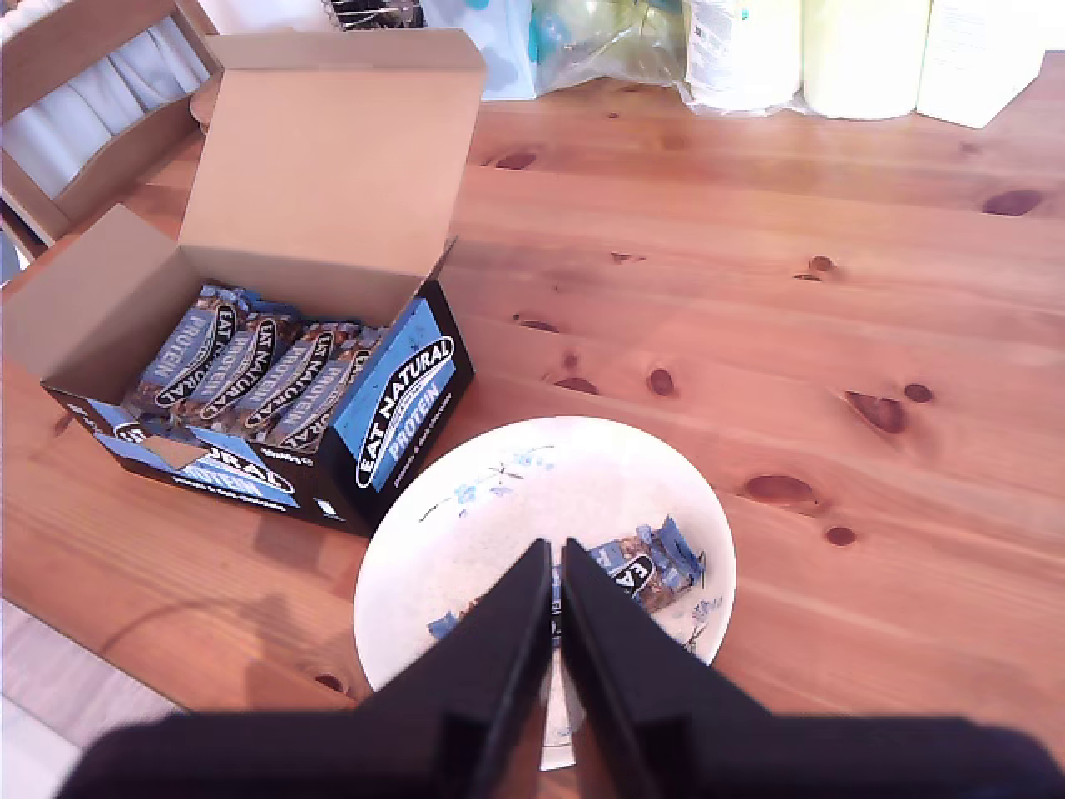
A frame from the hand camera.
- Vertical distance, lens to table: 367mm
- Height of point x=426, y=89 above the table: 157mm
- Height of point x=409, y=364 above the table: 72mm
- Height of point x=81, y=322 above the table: 96mm
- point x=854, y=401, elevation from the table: 0mm
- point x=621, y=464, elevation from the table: 23mm
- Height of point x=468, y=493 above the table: 19mm
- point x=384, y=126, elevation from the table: 143mm
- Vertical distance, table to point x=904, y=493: 0mm
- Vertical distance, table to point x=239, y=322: 45mm
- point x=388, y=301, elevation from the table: 63mm
